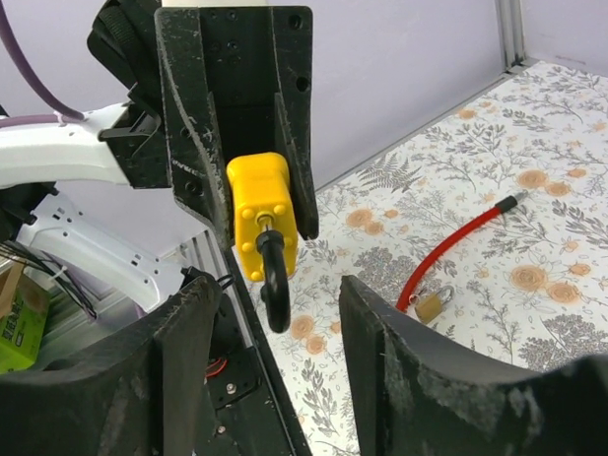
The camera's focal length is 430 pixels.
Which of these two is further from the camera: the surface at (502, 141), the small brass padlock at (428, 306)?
The surface at (502, 141) is further away.
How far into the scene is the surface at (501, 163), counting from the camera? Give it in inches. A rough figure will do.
27in, roughly.
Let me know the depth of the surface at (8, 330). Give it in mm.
The camera is 770mm from the surface at (8, 330).
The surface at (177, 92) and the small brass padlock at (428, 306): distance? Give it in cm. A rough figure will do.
Close to 43cm.
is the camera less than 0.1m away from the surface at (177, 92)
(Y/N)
N.
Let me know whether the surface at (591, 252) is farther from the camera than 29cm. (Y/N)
Y.
